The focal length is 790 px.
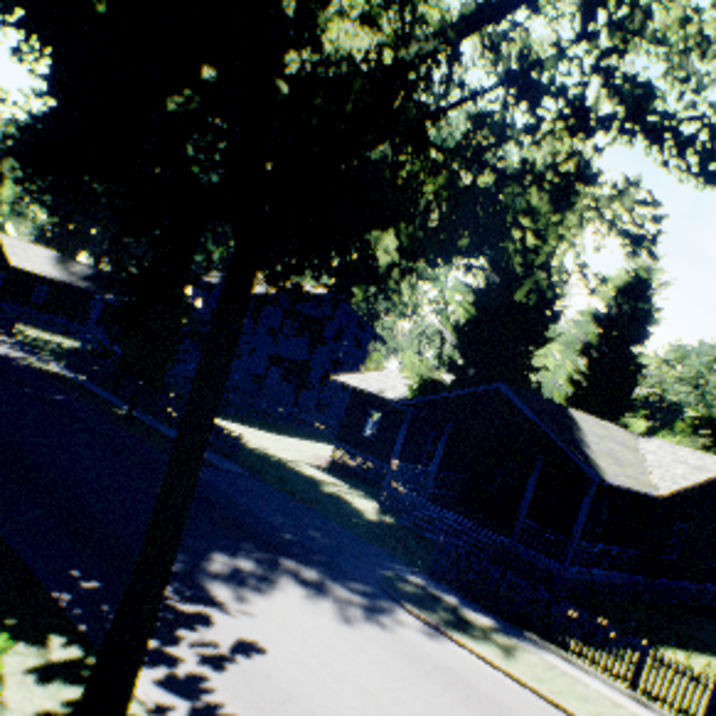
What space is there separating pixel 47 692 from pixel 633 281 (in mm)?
41848

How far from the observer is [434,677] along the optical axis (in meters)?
15.5

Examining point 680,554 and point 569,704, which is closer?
point 569,704

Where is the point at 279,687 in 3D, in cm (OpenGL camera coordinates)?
(-128, -557, -1298)

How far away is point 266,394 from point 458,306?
797 inches

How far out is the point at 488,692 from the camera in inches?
611

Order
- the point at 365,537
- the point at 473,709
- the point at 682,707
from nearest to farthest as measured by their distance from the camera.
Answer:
the point at 473,709
the point at 682,707
the point at 365,537

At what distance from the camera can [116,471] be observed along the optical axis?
2539 cm

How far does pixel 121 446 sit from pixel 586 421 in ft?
61.4

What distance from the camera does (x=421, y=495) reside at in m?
32.7

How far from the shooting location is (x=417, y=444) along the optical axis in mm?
40552

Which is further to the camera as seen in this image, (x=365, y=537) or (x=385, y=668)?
(x=365, y=537)

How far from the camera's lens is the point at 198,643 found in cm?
1388

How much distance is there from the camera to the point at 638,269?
4753 cm

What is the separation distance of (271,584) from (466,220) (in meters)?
12.7

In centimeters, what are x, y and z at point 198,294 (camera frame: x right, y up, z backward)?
(-1217, 466, -6368)

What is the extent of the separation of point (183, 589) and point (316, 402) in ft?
145

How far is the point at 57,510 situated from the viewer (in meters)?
19.4

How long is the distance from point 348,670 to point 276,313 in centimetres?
4379

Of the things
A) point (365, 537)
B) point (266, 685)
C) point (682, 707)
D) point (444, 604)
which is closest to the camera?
point (266, 685)

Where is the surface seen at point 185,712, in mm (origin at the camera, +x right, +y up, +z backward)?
(-2455, -5169, -11320)

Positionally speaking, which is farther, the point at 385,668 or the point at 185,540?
the point at 185,540

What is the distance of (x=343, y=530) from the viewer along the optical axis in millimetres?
26910
